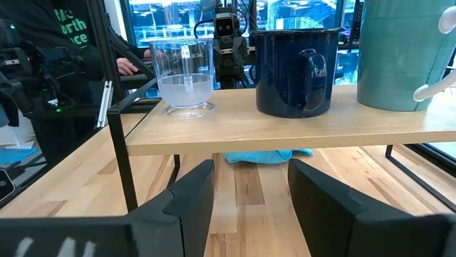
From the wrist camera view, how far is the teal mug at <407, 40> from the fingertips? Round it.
0.23 m

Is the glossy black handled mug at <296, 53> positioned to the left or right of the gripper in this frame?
right

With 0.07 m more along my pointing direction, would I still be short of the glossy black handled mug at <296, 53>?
yes

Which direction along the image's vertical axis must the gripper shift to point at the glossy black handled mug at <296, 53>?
up

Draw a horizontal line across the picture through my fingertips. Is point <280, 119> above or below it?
above

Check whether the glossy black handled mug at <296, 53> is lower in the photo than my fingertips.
no

